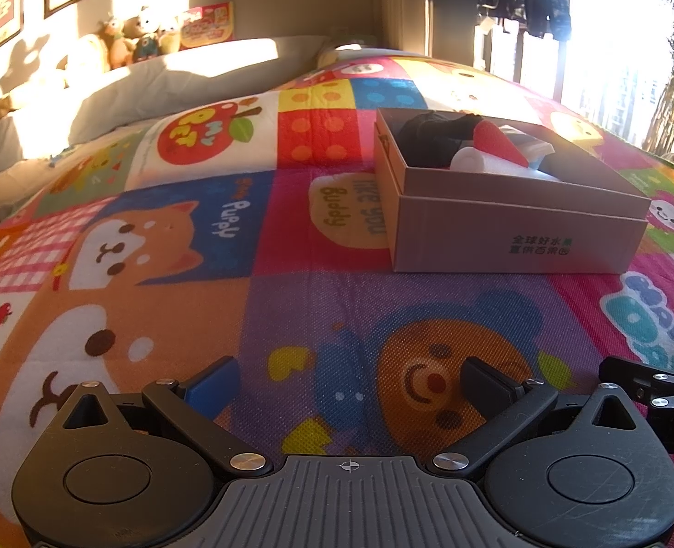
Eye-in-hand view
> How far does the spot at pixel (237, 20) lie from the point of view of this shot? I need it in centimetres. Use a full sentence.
The distance between the lens and the spot at pixel (237, 20) is 117 cm.
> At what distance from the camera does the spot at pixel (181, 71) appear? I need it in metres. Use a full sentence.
The spot at pixel (181, 71) appears at a camera distance of 1.12 m.
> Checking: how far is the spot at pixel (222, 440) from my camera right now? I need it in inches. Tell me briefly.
The depth of the spot at pixel (222, 440) is 3 in.
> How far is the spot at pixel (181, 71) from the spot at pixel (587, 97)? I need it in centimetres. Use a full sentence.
The real-world distance between the spot at pixel (181, 71) and the spot at pixel (587, 97) is approximately 289 cm.
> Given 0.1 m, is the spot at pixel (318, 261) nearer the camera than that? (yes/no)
no
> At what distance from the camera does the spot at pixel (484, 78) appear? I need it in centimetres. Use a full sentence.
Along the camera's viewing axis, the spot at pixel (484, 78) is 49 cm out.
